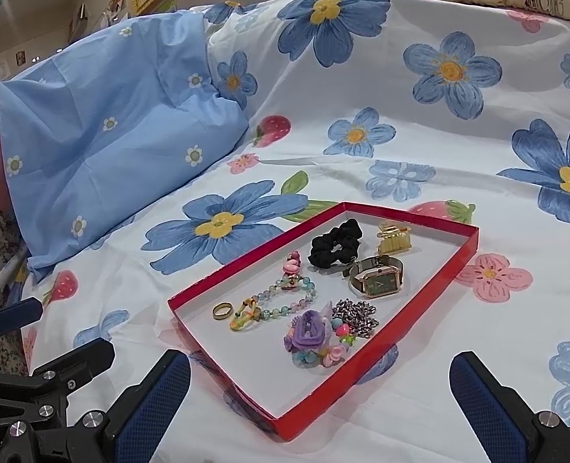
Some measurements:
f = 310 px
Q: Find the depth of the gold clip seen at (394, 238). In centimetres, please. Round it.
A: 34
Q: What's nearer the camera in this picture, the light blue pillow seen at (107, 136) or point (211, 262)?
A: point (211, 262)
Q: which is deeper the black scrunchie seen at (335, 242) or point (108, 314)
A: black scrunchie seen at (335, 242)
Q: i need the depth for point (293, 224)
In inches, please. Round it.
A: 18
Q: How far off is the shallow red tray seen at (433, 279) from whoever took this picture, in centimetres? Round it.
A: 24
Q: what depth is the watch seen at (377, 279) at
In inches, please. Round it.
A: 11
